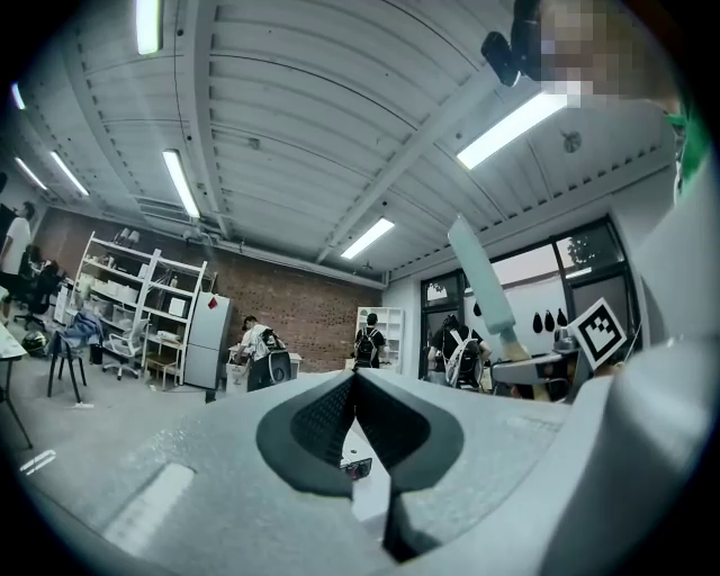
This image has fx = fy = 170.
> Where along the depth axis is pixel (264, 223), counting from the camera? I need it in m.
2.748 meters.
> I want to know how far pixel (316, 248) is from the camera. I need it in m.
3.518 meters.
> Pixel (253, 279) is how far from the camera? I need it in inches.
128.0 inches.
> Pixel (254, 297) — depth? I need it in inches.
125.9 inches.
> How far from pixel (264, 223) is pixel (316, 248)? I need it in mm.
1155 millimeters.
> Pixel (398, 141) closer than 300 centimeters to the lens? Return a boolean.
True
